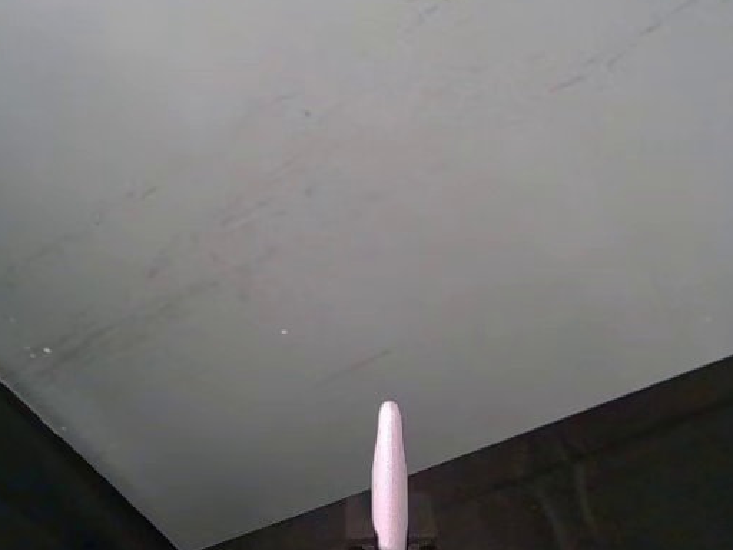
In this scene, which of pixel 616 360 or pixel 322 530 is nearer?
pixel 322 530

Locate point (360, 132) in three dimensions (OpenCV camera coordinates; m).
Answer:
(-0.007, -0.151, 0.608)

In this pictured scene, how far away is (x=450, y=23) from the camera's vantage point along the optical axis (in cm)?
55.8

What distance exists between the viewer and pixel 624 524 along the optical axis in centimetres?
29.6

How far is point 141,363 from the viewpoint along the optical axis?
759 mm

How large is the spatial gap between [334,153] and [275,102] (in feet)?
0.268

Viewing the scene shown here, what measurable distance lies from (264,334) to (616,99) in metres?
0.480

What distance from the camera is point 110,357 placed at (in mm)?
760

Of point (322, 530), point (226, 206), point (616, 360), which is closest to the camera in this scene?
point (322, 530)

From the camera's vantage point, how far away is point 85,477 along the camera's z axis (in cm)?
80.9

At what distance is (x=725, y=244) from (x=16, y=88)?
2.618ft

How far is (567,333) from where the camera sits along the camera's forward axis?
27.06 inches

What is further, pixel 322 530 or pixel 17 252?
pixel 17 252

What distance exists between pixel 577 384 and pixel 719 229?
24.0cm

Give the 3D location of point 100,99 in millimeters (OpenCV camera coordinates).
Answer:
(-291, -192, 615)

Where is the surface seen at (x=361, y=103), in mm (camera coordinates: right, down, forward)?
(-6, -178, 596)

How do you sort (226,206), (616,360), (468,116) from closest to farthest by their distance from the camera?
(468,116), (226,206), (616,360)

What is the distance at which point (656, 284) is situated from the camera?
25.70 inches

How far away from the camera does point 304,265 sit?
679 mm

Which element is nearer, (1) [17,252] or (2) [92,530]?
(1) [17,252]

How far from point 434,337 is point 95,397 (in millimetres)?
494

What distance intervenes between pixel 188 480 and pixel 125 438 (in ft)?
0.376

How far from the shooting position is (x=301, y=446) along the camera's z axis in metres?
0.796
